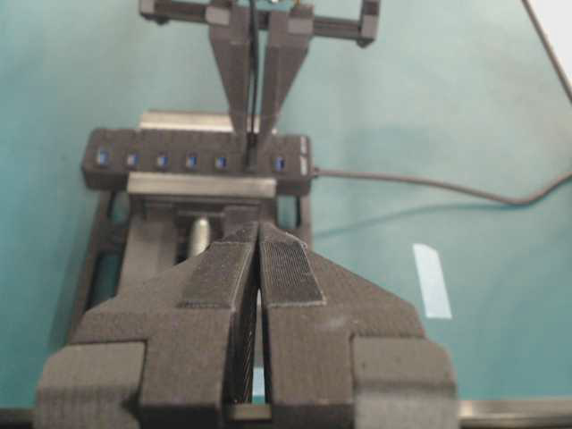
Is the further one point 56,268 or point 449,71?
point 449,71

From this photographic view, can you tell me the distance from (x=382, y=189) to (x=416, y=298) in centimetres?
9.9

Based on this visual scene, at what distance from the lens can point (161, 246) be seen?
15.23 inches

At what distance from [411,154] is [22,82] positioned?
1.148 ft

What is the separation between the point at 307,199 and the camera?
17.24 inches

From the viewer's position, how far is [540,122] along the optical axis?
0.522m

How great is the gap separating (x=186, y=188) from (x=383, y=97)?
0.775ft

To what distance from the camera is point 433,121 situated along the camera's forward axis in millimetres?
512

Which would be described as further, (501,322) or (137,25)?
(137,25)

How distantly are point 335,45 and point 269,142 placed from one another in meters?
0.214

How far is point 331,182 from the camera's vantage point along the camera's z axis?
0.459 m

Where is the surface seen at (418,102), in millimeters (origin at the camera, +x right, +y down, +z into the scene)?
(133, -101, 528)

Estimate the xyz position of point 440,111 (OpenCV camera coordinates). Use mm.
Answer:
(151, -92, 523)

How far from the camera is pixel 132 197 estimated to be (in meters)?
0.379

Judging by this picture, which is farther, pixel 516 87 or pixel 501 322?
pixel 516 87

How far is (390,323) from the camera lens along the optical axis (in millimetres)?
84

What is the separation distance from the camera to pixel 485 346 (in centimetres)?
37.8

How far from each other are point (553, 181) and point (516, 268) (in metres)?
0.101

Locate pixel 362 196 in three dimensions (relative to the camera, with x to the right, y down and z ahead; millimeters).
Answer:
(69, -12, 452)

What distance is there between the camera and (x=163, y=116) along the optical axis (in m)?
0.425

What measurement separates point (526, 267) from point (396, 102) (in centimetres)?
19.3
